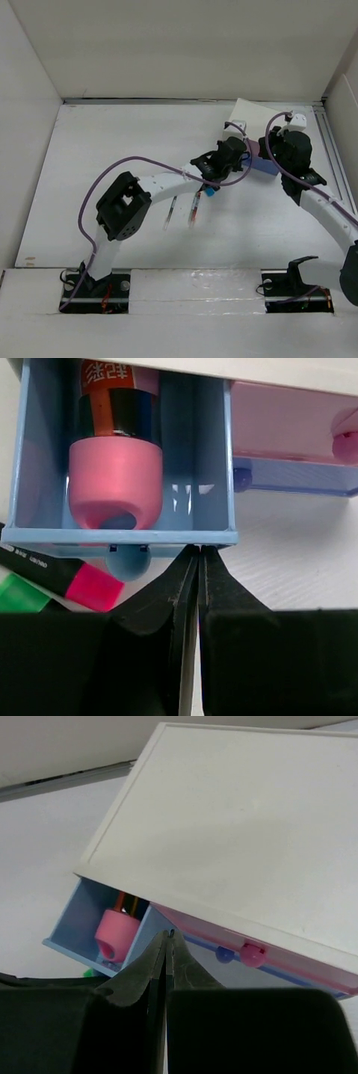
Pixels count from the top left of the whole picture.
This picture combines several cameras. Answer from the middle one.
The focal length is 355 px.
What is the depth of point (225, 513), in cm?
12.9
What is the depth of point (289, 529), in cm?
29.5
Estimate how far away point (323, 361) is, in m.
0.142
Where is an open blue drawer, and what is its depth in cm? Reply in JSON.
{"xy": [59, 532], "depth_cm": 11.5}
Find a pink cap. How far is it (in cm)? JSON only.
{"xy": [95, 587], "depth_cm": 24.0}
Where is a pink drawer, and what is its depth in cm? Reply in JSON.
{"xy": [302, 427], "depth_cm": 16.8}
